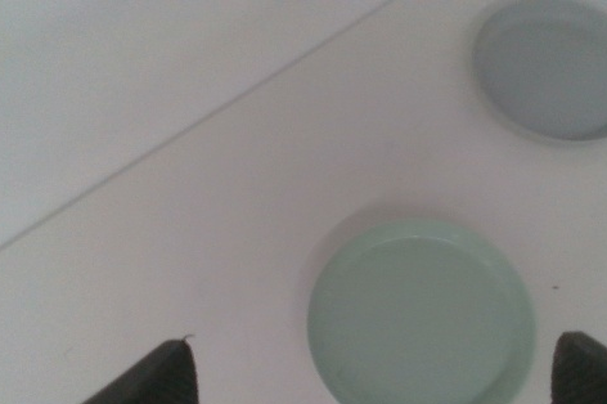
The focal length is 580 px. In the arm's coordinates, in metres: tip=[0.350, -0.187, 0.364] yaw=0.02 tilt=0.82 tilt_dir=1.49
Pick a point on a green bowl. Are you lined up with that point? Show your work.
Green bowl: at (419, 326)
Where the gripper would land if lowered vertically: below the picture
Gap right in the picture ≈ 0.082 m
Gap up in the picture ≈ 0.114 m
Picture right, in the arm's axes = (cos(yaw), sin(yaw)) = (cos(0.02), sin(0.02)) = (1.000, 0.020)
Picture up, in the arm's axes = (-sin(yaw), cos(yaw)) = (-0.020, 1.000)
Move = gap right × picture right + gap up × picture up = 0.082 × (1.000, 0.020) + 0.114 × (-0.020, 1.000) = (0.080, 0.116) m
Goal = tip + move = (0.350, -0.187) + (0.080, 0.116) = (0.430, -0.071) m
Distance to move = √(0.080² + 0.116²) = 0.141 m
Lined up (within 0.02 m)? 0.141 ≥ 0.02, so no
